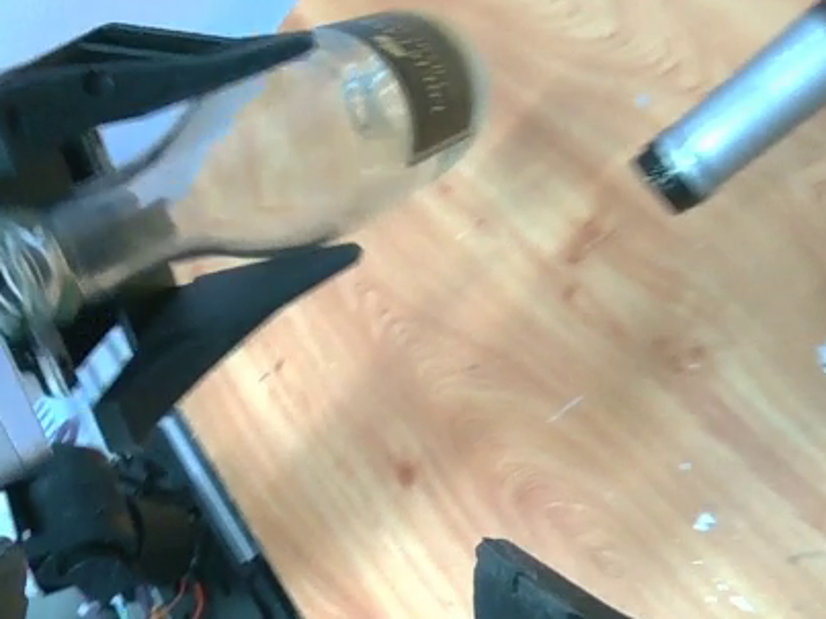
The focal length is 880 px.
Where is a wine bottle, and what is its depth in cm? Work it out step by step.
Pixel: (324, 138)
Endpoints: (189, 114), (269, 252)
Size in the image = √((269 - 189)² + (252 - 114)²) = 160 px
Real size ≈ 5.3 cm
Depth = focal length · real size / size in the image = 880 · 5.3 / 160 = 29.1 cm
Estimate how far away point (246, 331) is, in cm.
32.2
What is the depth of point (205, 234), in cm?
29.0
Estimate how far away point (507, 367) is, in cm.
51.0
